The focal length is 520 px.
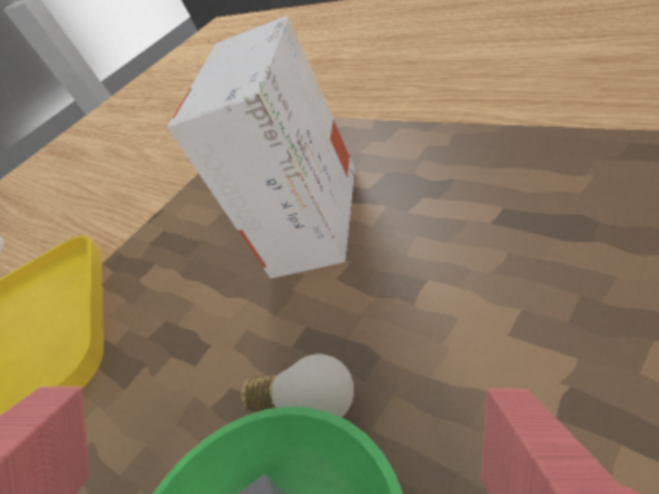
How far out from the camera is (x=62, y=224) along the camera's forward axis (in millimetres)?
439

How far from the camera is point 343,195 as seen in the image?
28.9cm

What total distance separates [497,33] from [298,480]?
0.338 meters

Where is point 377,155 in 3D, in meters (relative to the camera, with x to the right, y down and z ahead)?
(0.030, -0.057, 0.327)

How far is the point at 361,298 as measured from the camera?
243 mm

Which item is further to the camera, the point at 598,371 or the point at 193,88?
the point at 193,88

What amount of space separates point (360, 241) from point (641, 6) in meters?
0.242

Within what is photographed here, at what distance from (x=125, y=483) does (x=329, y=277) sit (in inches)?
5.05

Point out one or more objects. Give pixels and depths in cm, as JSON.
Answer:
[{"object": "bulb", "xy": [303, 386], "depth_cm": 18.7}, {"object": "tray", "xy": [23, 335], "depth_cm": 33.0}, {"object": "box", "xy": [270, 148], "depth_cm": 22.3}]

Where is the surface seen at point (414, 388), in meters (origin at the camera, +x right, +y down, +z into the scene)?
(0.033, 0.054, 0.198)

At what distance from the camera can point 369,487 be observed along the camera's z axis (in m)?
0.163

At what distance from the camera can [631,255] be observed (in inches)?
8.00

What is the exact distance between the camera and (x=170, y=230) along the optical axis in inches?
14.16

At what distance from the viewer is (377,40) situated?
0.459 meters

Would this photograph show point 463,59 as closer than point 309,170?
No

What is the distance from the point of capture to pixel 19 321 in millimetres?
344

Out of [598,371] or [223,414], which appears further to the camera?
[223,414]

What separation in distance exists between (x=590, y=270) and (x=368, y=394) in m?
0.101
